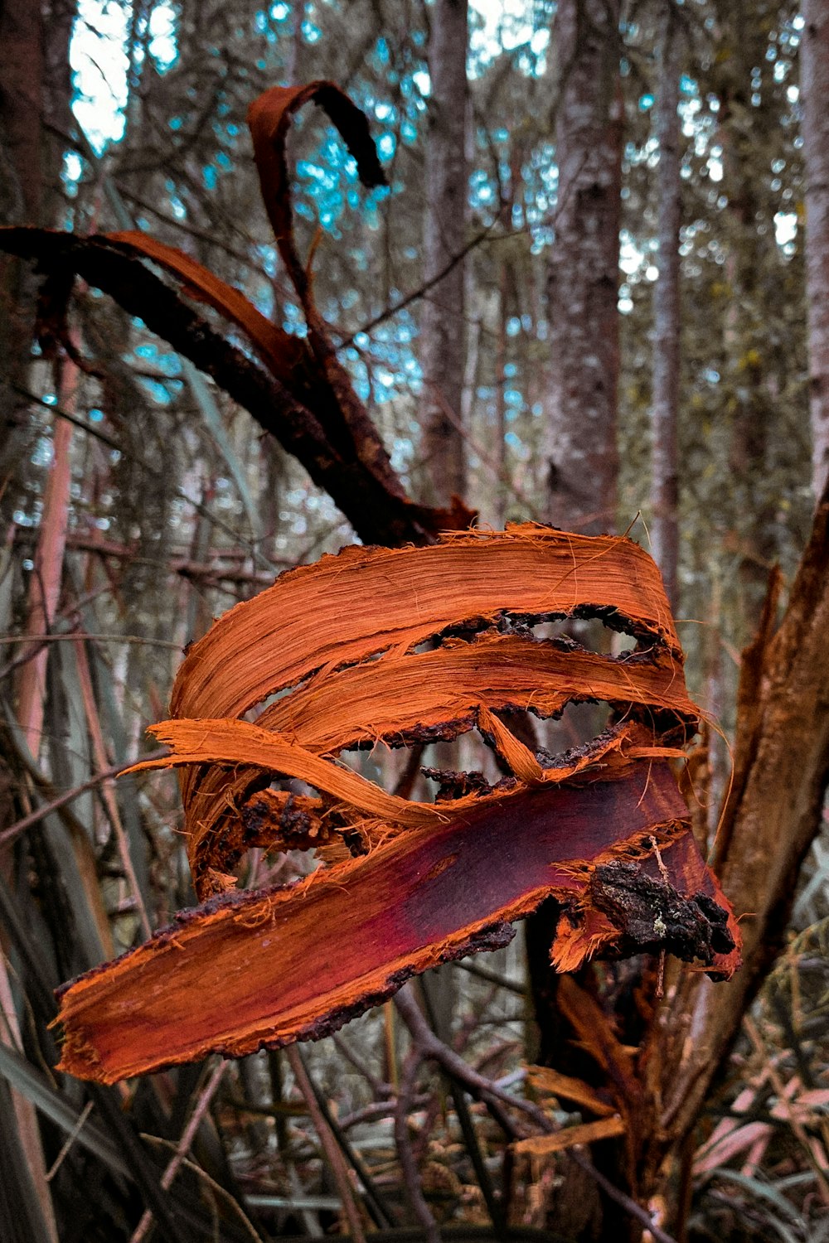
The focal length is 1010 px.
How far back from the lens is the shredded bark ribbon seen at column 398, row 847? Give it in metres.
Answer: 0.428 m
